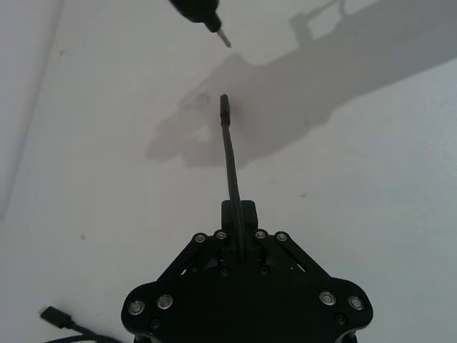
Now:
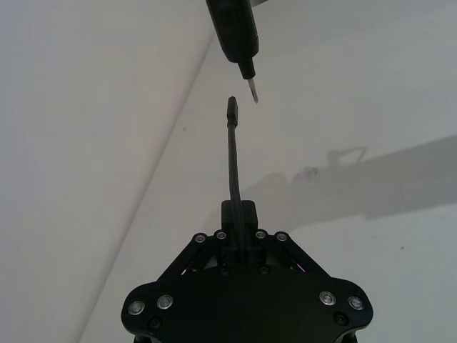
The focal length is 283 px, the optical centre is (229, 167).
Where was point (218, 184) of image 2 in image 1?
[97, 126]
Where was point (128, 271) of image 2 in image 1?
[6, 247]
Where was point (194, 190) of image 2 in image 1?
[70, 137]
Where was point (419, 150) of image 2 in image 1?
[329, 59]
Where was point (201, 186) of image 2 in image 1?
[77, 131]
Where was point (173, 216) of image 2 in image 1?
[49, 173]
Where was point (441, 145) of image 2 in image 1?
[356, 50]
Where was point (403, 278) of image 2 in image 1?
[299, 233]
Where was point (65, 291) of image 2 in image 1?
out of view
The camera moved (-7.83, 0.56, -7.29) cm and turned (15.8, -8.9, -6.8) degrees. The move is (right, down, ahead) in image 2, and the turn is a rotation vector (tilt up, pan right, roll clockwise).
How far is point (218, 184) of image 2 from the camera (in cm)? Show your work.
In image 1: (97, 126)
Lens distortion: small
With the camera's turn undone = (97, 126) rotated by (-15.8, 8.9, 6.8) degrees = (149, 193)
Shift in x = 149 - 218 = -69 px
Pixels from centre = 149 - 229 = -80 px
Depth = (focal length · move right - pixels from centre · move ahead) / shift = (283 · (-7.83) - (-80) · (-7.29)) / (-69) = (-2215.89 - 583.2) / (-69) = -2799.09 / (-69) = 40.6 cm
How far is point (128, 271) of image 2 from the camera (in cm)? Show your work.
In image 1: (6, 247)
Lens distortion: small
With the camera's turn undone = (6, 247) rotated by (-15.8, 8.9, 6.8) degrees = (40, 300)
Shift in x = 40 - 128 = -88 px
Pixels from centre = 40 - 229 = -189 px
Depth = (focal length · move right - pixels from centre · move ahead) / shift = (283 · (-7.83) - (-189) · (-7.29)) / (-88) = (-2215.89 - 1377.81) / (-88) = -3593.7 / (-88) = 40.8 cm
